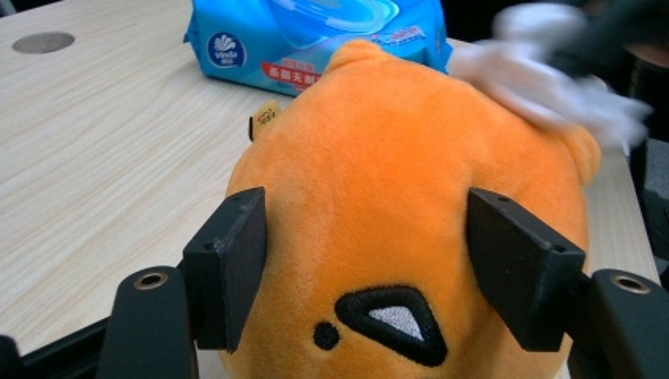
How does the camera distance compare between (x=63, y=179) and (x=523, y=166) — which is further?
(x=63, y=179)

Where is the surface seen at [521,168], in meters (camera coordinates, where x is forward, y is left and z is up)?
(0.095, -0.052, 0.006)

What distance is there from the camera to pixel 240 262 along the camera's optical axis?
7.3 cm

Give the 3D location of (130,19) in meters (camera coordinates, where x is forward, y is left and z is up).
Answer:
(0.376, 0.226, 0.188)

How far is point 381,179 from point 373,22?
22.7 cm

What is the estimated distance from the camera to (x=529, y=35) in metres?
0.116

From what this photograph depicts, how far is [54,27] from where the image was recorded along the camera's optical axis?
0.350 metres

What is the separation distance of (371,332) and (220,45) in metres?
0.257

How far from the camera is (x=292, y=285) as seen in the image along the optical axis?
85mm

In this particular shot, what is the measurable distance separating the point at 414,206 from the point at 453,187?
1.2 cm

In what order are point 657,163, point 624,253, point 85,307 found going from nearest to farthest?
point 85,307, point 624,253, point 657,163

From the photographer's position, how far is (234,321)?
70 millimetres

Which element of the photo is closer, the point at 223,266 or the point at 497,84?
the point at 223,266

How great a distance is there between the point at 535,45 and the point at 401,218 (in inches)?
3.26

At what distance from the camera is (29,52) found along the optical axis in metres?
0.309

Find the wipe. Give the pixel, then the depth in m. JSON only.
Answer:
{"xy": [553, 87], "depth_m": 0.111}

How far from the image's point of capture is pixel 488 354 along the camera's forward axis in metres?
0.083

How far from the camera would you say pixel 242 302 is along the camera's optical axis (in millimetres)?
74
